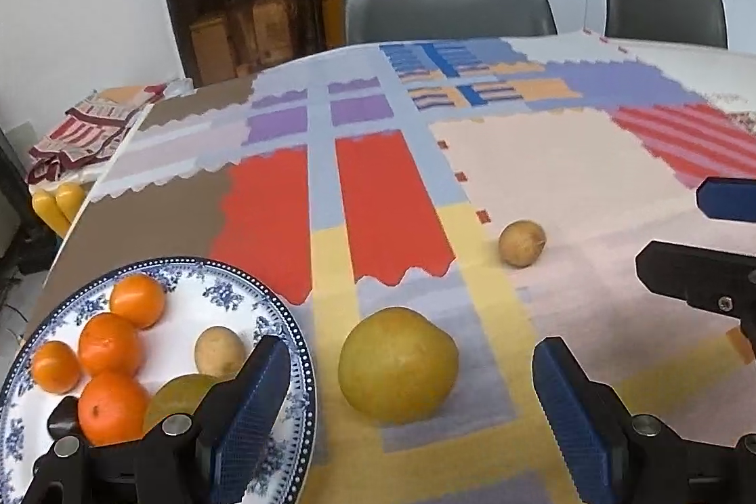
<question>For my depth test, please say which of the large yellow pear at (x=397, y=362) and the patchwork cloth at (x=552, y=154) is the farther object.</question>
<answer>The patchwork cloth</answer>
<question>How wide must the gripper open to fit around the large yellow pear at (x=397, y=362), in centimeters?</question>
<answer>4.8 cm</answer>
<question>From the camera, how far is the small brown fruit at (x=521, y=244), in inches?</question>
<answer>8.8 in</answer>
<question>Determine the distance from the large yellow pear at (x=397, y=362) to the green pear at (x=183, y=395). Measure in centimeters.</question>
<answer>8.4 cm</answer>
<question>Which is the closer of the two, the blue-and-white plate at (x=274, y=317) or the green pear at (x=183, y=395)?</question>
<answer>The green pear</answer>
